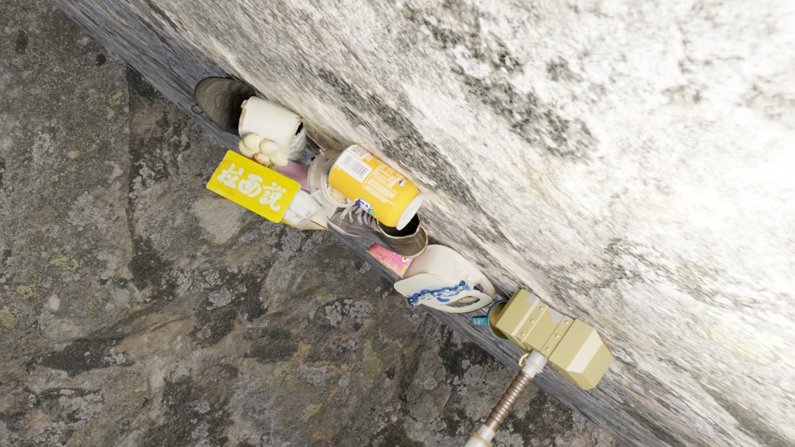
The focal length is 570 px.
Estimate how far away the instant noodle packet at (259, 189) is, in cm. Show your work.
Edges: (213, 172), (327, 228)
Actual size ~ 23.9 cm
Size in the image = sqrt((327 - 213)**2 + (228 - 172)**2) = 127 px
Depth = focal length * actual size / size in the image = 570 * 23.9 / 127 = 107.3 cm
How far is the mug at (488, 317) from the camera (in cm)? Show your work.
Edges: (502, 299), (502, 339)
Actual size ~ 8.8 cm
Size in the image = 339 - 299 = 40 px
Depth = focal length * actual size / size in the image = 570 * 8.8 / 40 = 125.4 cm
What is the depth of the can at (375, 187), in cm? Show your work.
Edges: (336, 160), (414, 215)
Actual size ~ 15.2 cm
Size in the image = sqrt((414 - 336)**2 + (215 - 160)**2) = 95 px
Depth = focal length * actual size / size in the image = 570 * 15.2 / 95 = 91.2 cm
